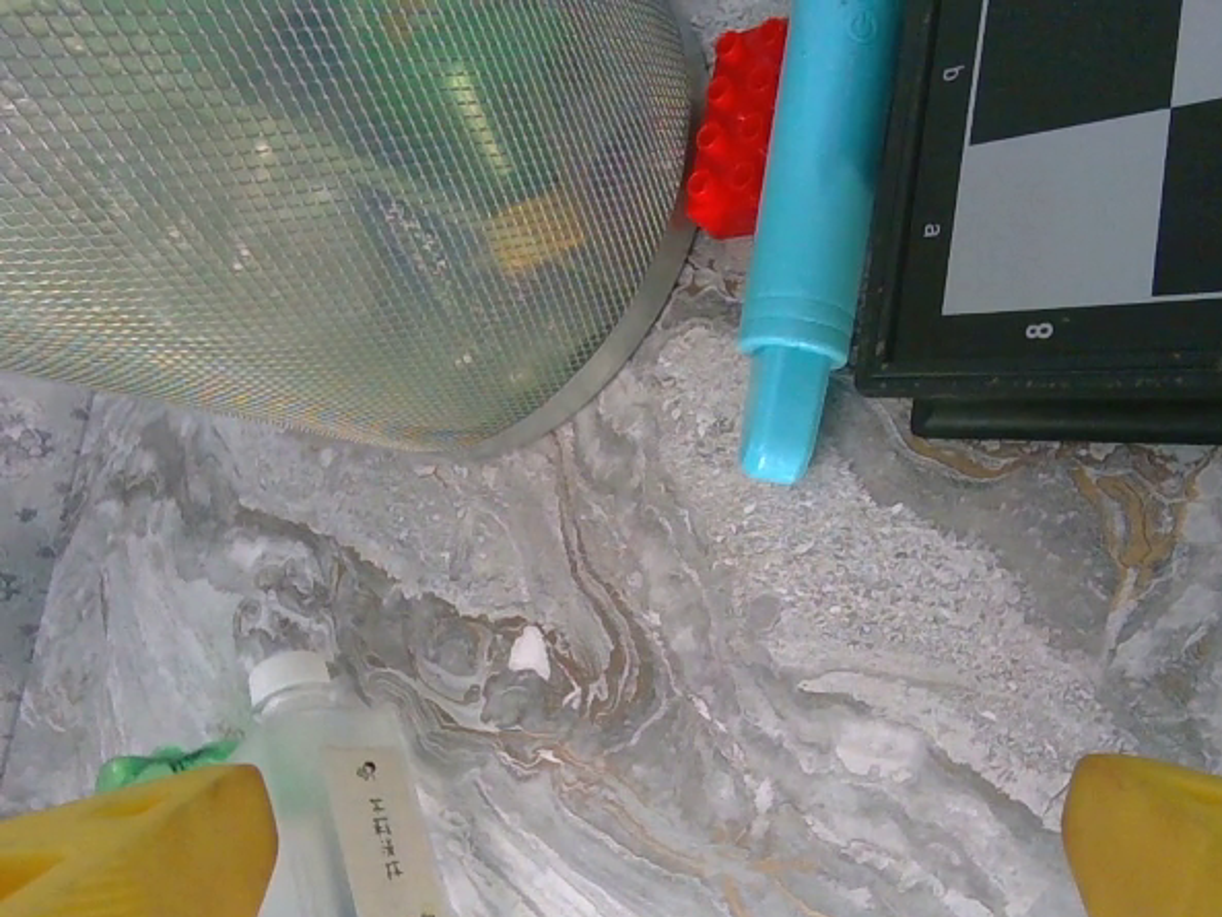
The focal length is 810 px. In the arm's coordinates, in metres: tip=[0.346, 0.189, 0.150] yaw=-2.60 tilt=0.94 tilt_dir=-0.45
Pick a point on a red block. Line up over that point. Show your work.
Red block: at (726, 180)
Going straight down, the gripper lands at: (996, 765)
Error right in the picture ≈ -0.051 m
Error up in the picture ≈ 0.177 m
Picture right, in the arm's axes = (cos(yaw), sin(yaw)) = (cos(-2.60), sin(-2.60)) = (-0.857, -0.516)
Picture up, in the arm's axes = (-sin(yaw), cos(yaw)) = (0.516, -0.857)
Move = error right × picture right + error up × picture up = -0.051 × (-0.857, -0.516) + 0.177 × (0.516, -0.857) = (0.135, -0.125) m
New position = tip + move = (0.346, 0.189) + (0.135, -0.125) = (0.481, 0.064) m
Length of the move = √(0.135² + (-0.125)²) = 0.184 m
Lined up already (within 0.02 m)? 0.184 ≥ 0.02, so no
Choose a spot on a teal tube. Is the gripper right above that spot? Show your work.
Teal tube: at (835, 83)
Going straight down, the gripper lands at: (996, 765)
Error right in the picture ≈ -0.007 m
Error up in the picture ≈ 0.178 m
Picture right, in the arm's axes = (cos(yaw), sin(yaw)) = (cos(-2.60), sin(-2.60)) = (-0.857, -0.516)
Picture up, in the arm's axes = (-sin(yaw), cos(yaw)) = (0.516, -0.857)
Move = error right × picture right + error up × picture up = -0.007 × (-0.857, -0.516) + 0.178 × (0.516, -0.857) = (0.098, -0.149) m
New position = tip + move = (0.346, 0.189) + (0.098, -0.149) = (0.444, 0.040) m
Length of the move = √(0.098² + (-0.149)²) = 0.178 m
Lined up (within 0.02 m)? 0.178 ≥ 0.02, so no
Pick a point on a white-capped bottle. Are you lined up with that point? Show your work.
White-capped bottle: at (355, 911)
Going straight down, the gripper lands at: (996, 765)
Error right in the picture ≈ -0.195 m
Error up in the picture ≈ -0.044 m
Picture right, in the arm's axes = (cos(yaw), sin(yaw)) = (cos(-2.60), sin(-2.60)) = (-0.857, -0.516)
Picture up, in the arm's axes = (-sin(yaw), cos(yaw)) = (0.516, -0.857)
Move = error right × picture right + error up × picture up = -0.195 × (-0.857, -0.516) + (-0.044) × (0.516, -0.857) = (0.144, 0.138) m
New position = tip + move = (0.346, 0.189) + (0.144, 0.138) = (0.490, 0.327) m
Length of the move = √(0.144² + 0.138²) = 0.199 m
Lined up (within 0.02 m)? 0.199 ≥ 0.02, so no
